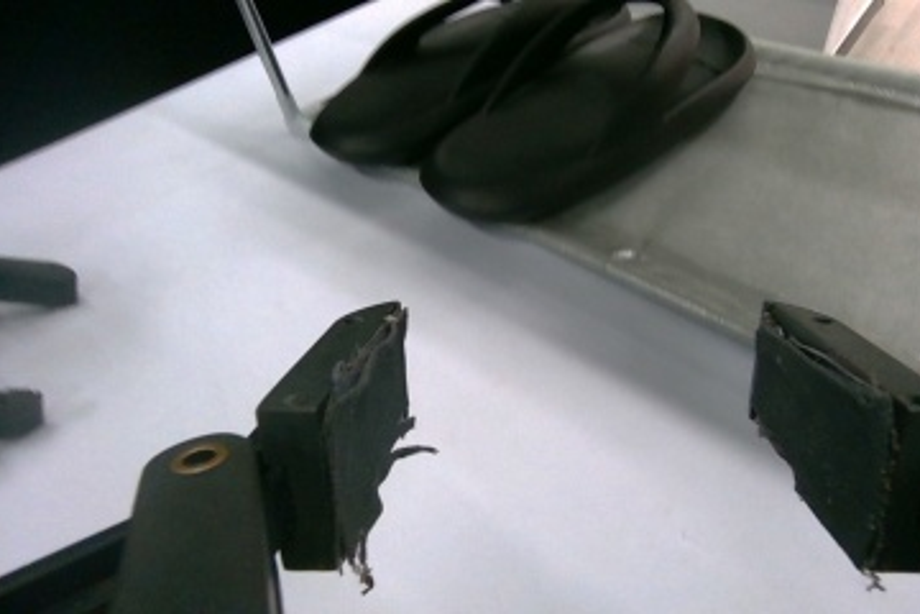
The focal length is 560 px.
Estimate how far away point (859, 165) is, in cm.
30.9
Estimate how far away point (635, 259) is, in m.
0.273
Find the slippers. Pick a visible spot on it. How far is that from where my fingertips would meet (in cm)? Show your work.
Where the fingertips would meet: at (576, 338), depth ≈ 11.2 cm
Slippers: at (543, 103), depth ≈ 33.1 cm
Ahead = object depth - fingertip depth = 33.1 - 11.2 = 21.9 cm
Right of the fingertips ≈ -0.3 cm
Down from the fingertips ≈ -12.7 cm
Straight-line distance = √(ahead² + right² + down²) = √(21.9² + (-0.3)² + (-12.7)²) = 25.3 cm
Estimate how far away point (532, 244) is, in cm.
29.4
